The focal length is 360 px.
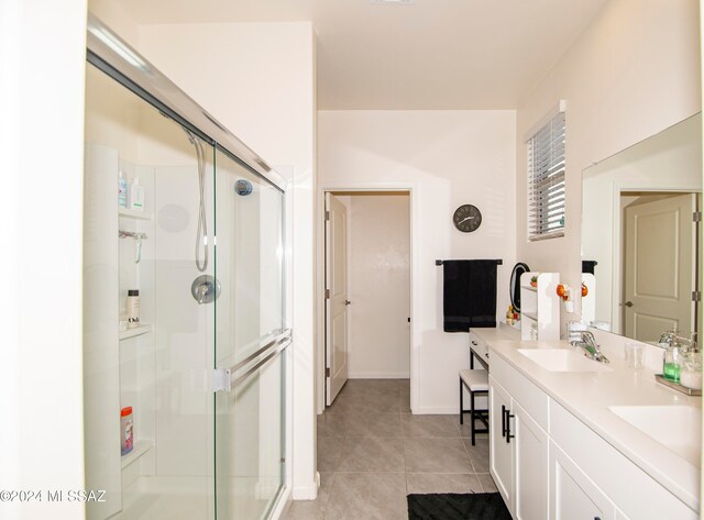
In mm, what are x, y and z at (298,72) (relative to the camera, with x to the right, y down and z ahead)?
(-310, -1093, 2096)

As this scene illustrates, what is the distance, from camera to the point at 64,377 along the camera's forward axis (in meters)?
0.58

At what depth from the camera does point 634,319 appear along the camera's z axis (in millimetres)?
1675

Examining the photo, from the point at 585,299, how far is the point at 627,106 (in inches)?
39.5

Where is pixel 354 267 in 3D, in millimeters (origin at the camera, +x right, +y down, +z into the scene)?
(33, 92, 4309)

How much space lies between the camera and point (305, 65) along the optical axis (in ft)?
6.88

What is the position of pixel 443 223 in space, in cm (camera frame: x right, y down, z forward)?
(82, -32, 320)

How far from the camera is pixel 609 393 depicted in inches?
50.9

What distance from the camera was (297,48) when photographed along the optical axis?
6.89 ft

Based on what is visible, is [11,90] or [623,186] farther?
[623,186]

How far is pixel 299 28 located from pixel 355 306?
294 centimetres

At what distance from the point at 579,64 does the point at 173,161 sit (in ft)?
7.64

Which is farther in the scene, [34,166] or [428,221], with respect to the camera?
[428,221]

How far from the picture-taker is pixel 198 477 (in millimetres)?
1373

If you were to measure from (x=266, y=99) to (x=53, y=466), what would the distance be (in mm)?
1996

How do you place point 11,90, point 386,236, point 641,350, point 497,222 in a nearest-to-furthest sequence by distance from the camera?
point 11,90, point 641,350, point 497,222, point 386,236

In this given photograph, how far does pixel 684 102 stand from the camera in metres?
1.41

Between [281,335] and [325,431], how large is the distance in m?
1.35

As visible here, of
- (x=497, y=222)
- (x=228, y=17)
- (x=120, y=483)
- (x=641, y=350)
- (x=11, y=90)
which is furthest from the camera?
(x=497, y=222)

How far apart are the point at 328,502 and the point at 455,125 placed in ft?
9.90

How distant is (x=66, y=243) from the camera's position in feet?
1.92

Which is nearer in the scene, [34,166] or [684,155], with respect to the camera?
[34,166]

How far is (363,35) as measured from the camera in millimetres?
2191
